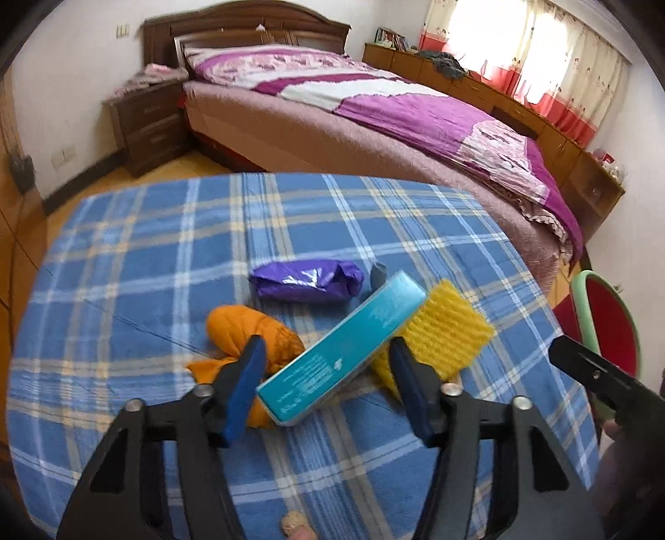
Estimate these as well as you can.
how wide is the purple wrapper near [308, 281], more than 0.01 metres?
yes

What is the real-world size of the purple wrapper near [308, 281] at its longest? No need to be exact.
0.07 metres

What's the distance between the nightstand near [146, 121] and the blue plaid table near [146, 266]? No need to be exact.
1.39 metres

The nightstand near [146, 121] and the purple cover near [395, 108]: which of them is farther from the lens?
the nightstand

